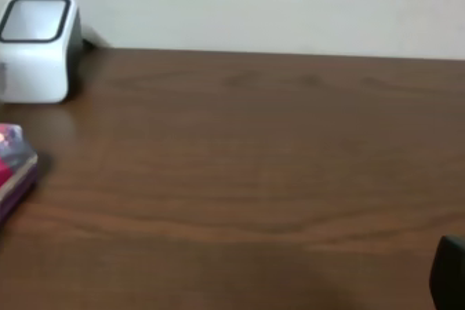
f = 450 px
How far off is the white barcode scanner located at (35, 47) from whoever took this picture?
Options: 18.0 inches | 9.1 inches
18.0 inches
Should the end effector go left or right so it's aligned with the white barcode scanner located at (35, 47)?
Options: right | left
left
